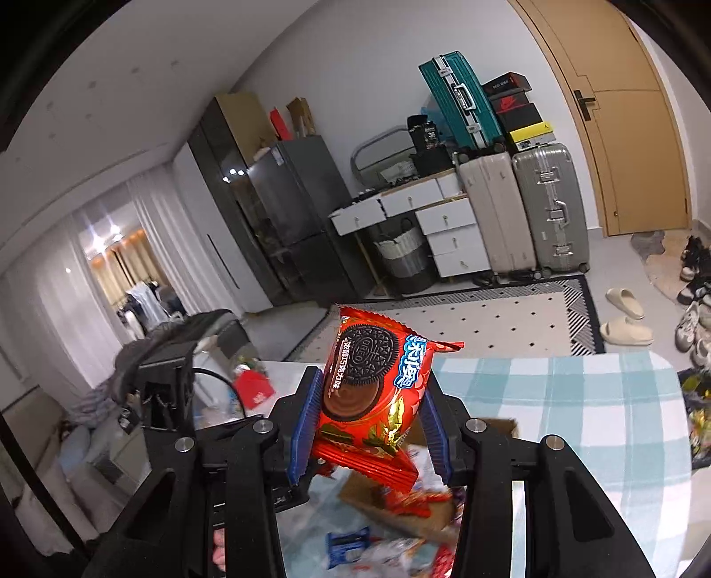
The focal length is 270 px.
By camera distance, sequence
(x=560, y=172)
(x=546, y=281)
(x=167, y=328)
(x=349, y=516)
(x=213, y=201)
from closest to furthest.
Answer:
(x=349, y=516), (x=560, y=172), (x=546, y=281), (x=167, y=328), (x=213, y=201)

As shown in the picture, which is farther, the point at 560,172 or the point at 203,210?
the point at 203,210

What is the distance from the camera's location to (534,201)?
52.46 inches

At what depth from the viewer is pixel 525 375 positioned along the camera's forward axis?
488 millimetres

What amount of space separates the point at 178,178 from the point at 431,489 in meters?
4.60

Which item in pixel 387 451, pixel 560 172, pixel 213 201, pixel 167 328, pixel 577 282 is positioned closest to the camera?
pixel 387 451

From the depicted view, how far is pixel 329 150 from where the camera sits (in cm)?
255.7

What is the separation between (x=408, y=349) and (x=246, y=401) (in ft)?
3.40

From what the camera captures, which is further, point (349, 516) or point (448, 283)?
point (448, 283)

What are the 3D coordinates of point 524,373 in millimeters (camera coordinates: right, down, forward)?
(325, 136, 490)

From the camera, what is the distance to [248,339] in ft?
7.24

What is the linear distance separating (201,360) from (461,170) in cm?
179.9

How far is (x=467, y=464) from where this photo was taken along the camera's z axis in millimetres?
65

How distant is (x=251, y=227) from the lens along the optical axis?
10.079ft

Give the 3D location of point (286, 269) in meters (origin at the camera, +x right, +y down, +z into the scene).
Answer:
(-0.980, -0.462, 3.161)

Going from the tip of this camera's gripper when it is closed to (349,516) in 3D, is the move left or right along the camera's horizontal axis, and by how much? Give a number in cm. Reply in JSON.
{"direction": "left", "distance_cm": 3.2}

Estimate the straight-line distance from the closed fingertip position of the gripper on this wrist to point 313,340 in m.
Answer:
2.31

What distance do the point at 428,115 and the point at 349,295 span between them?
5.961 ft

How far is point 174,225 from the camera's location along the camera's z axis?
3.08 meters

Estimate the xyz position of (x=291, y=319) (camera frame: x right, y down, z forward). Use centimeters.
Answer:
(-88.4, 13.6, 308.6)

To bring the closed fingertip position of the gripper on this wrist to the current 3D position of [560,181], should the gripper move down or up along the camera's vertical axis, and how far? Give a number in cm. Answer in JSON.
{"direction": "up", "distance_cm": 77.3}

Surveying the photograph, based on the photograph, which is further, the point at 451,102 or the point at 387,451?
the point at 451,102

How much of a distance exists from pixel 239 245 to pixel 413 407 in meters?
3.79

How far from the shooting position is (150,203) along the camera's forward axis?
2769 millimetres

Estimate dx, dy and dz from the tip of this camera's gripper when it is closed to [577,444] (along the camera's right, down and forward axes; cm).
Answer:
(33.7, 18.5, 17.3)

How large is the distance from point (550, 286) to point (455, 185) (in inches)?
35.49

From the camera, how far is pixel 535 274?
5.072ft
